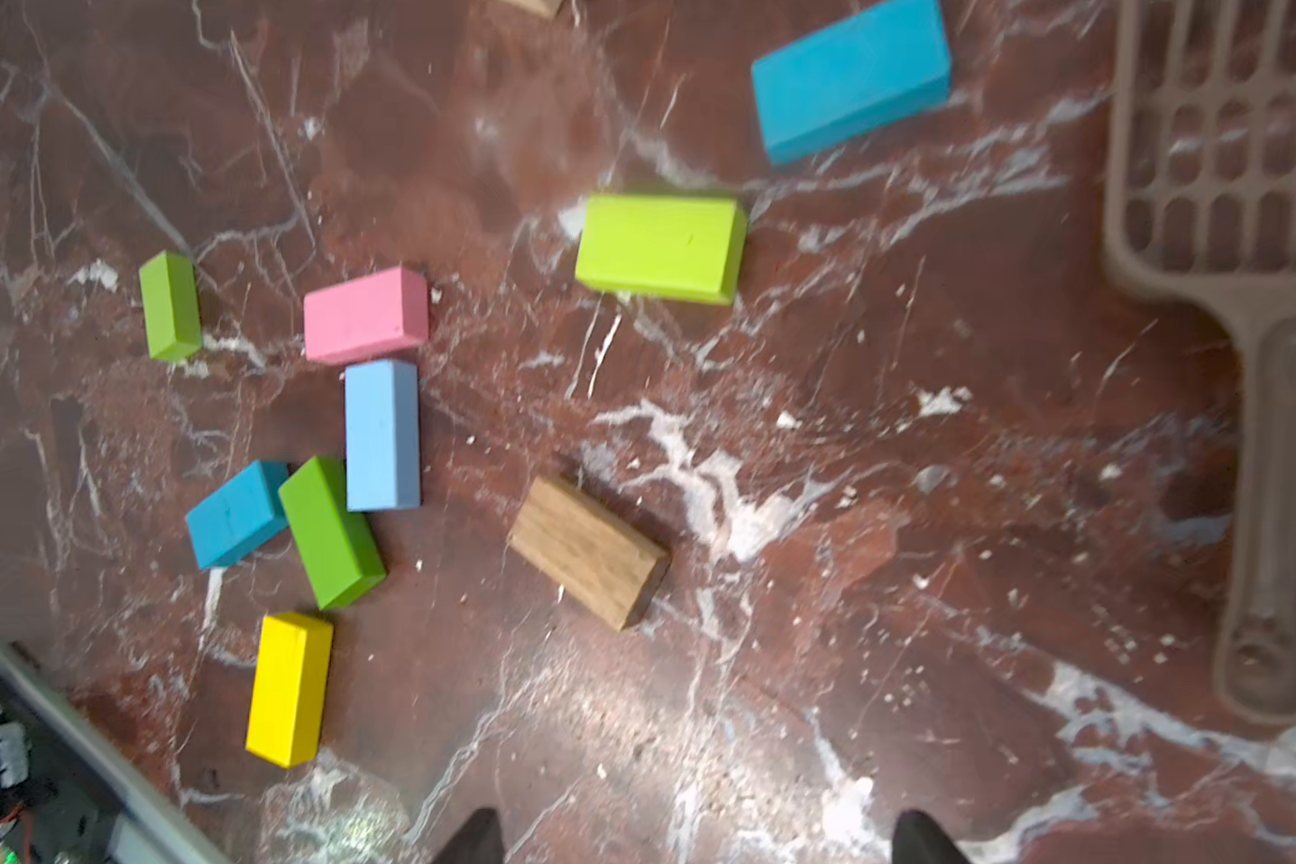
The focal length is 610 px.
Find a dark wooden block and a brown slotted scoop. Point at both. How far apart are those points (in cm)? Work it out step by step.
Dark wooden block: pixel (588, 551), depth ~ 22.7 cm
Brown slotted scoop: pixel (1291, 178), depth ~ 16.6 cm
Gap across the image ~ 22.6 cm
Depth gap = 22.7 - 16.6 = 6.1 cm
Total distance = sqrt(gap across the image**2 + depth gap**2) = sqrt(22.6**2 + 6.1**2) = 23.4 cm
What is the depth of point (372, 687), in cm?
28.2
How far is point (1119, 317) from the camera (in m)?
0.181
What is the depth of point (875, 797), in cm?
20.2
